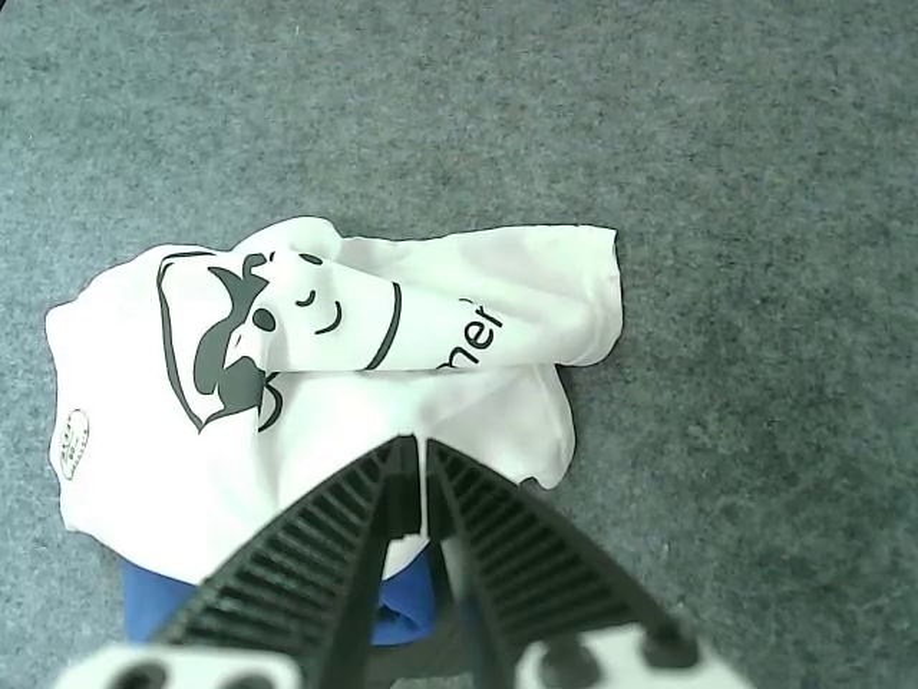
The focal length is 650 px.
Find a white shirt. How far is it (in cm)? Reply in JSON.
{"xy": [344, 373], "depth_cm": 25.7}
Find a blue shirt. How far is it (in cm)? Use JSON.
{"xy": [395, 617], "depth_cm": 24.1}
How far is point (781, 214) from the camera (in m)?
0.31
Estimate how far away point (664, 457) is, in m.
0.30
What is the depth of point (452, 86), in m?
0.35
